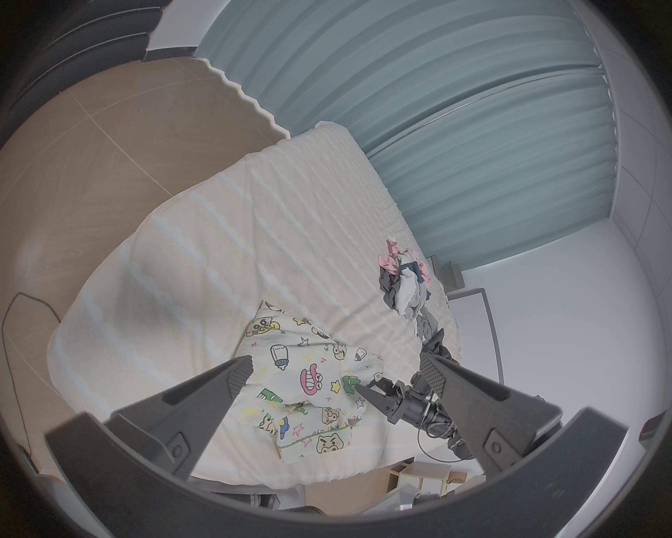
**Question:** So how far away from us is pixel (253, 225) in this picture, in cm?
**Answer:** 32.0

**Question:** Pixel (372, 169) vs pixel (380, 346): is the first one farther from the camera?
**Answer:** Yes.

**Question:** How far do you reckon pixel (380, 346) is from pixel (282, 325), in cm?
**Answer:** 36.9

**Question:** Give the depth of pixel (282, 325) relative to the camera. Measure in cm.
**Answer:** 26.7

